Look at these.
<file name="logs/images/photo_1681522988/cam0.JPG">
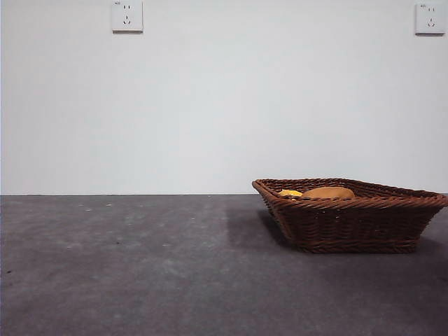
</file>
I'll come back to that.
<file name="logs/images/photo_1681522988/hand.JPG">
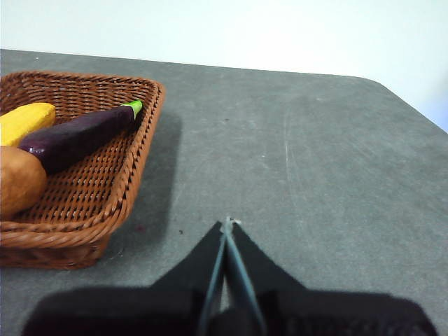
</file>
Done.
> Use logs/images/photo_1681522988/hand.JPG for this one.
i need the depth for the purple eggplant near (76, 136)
31.2 centimetres
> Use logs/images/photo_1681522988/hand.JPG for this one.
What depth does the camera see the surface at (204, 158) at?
38.8 centimetres
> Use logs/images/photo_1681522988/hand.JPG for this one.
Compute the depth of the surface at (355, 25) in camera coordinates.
67.2 centimetres
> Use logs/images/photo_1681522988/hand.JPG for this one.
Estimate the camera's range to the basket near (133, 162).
27.3 centimetres
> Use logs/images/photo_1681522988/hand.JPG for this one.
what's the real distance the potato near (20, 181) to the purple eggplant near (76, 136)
8.7 centimetres
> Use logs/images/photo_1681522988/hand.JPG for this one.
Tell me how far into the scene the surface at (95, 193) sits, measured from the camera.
30.6 centimetres
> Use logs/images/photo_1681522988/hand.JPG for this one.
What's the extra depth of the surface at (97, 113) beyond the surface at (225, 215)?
5.1 centimetres
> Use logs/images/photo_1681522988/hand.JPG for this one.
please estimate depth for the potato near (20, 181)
23.5 centimetres
